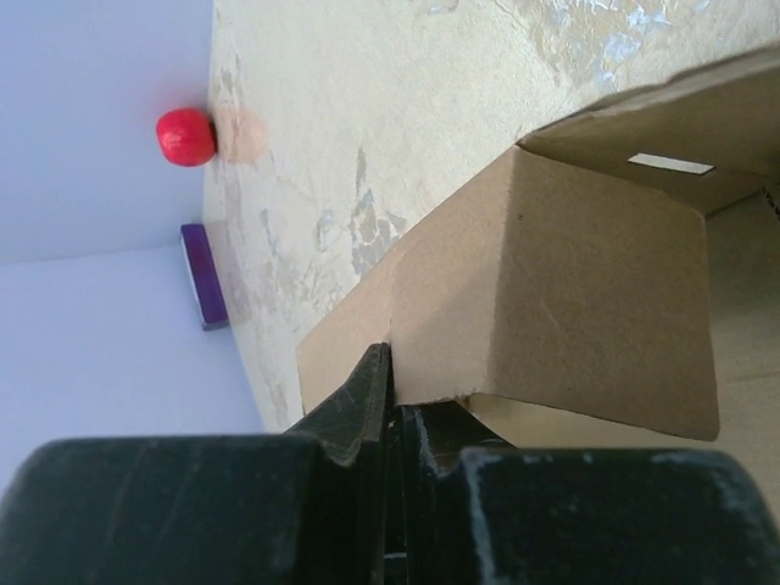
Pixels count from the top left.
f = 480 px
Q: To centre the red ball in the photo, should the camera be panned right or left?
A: left
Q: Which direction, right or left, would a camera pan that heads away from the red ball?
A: right
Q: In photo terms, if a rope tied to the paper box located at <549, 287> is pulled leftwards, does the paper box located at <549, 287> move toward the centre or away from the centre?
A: toward the centre
